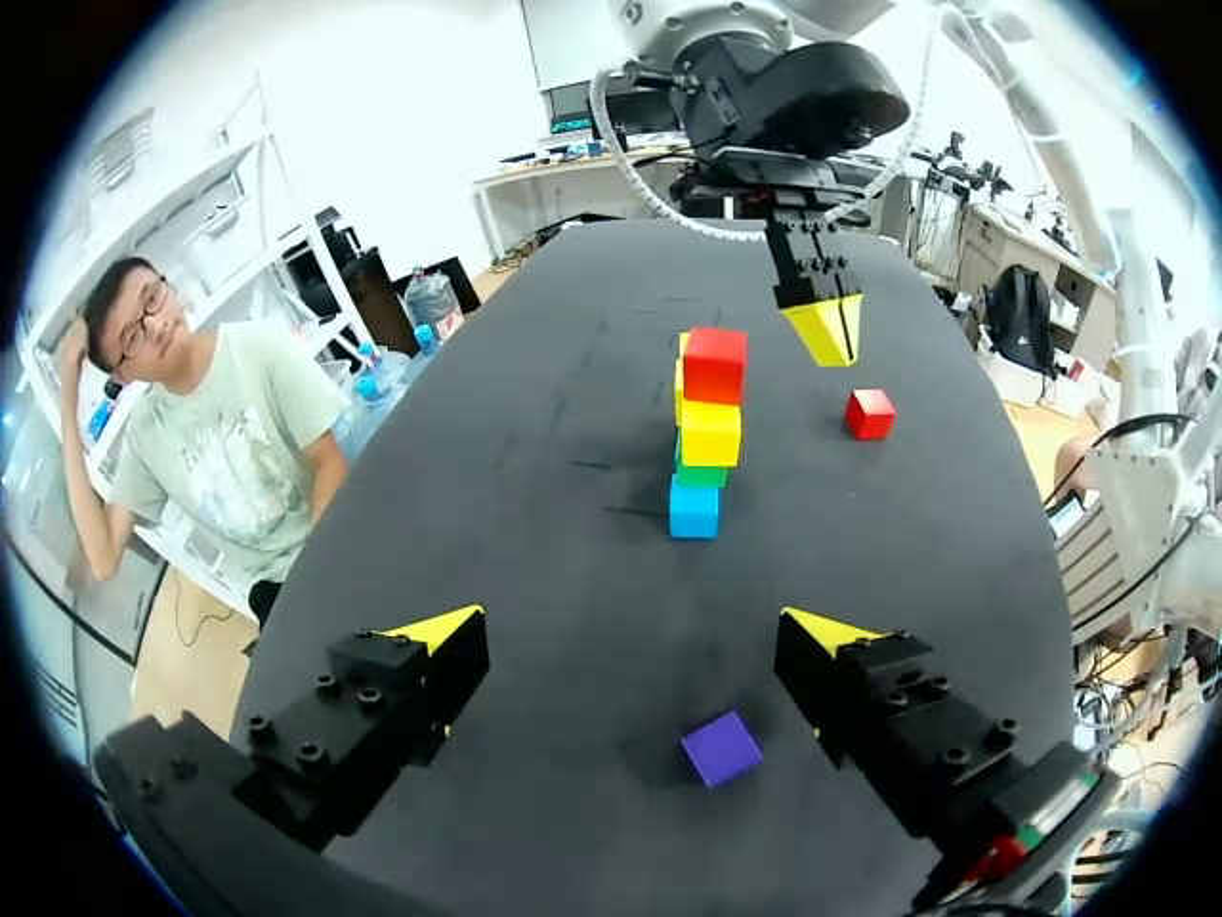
Q1. Teleop here, how wide is the red cube located at (715, 358) so I can set the jaws in inches? Round it. Tell me briefly.
A1. Side to side, the width of the red cube located at (715, 358) is about 1in.

Q2. distance from camera to the yellow cube located at (711, 428) in inches? Round it. Tell me briefly.
A2. The yellow cube located at (711, 428) is at a depth of 8in.

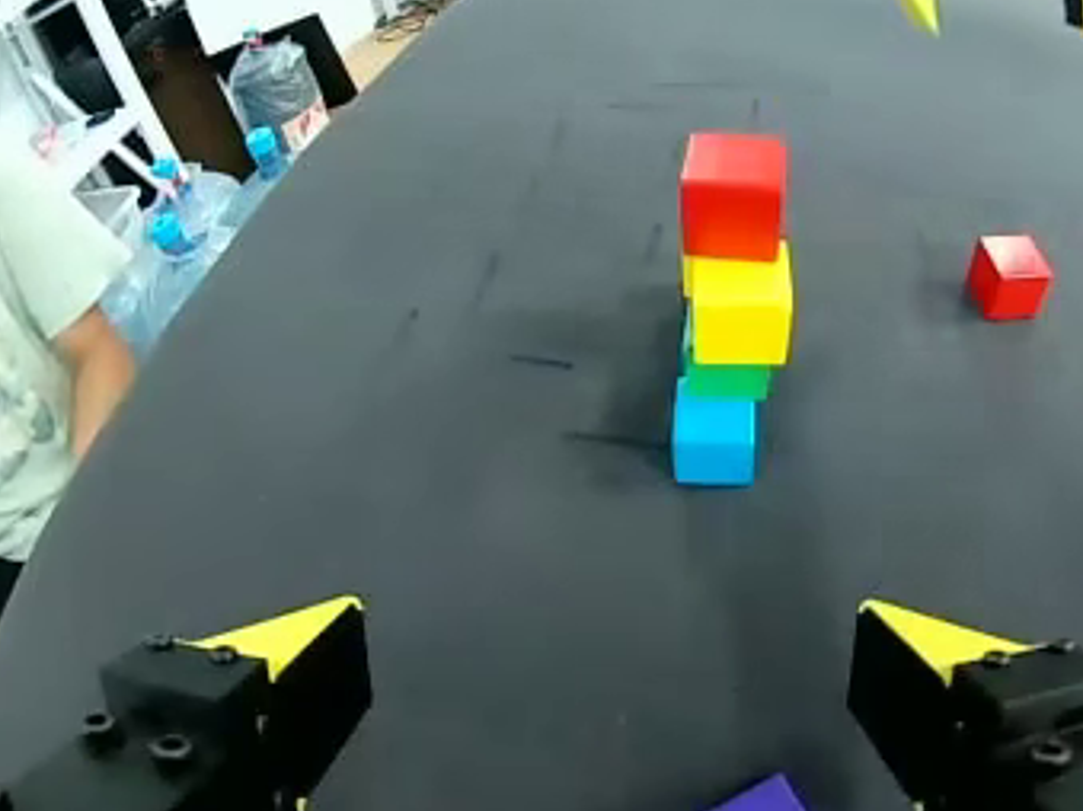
Q3. distance from camera to the yellow cube located at (742, 301) in inches? Round it. Tell me briefly.
A3. The yellow cube located at (742, 301) is at a depth of 8in.

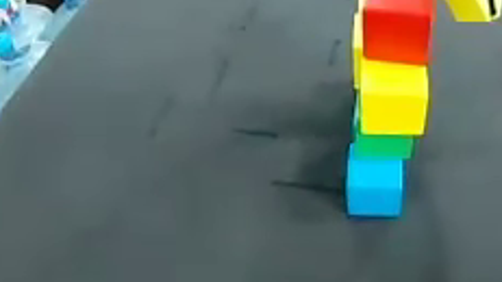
Q4. distance from camera to the yellow cube located at (394, 92) in inches? Round it. Tell me briefly.
A4. The yellow cube located at (394, 92) is at a depth of 8in.

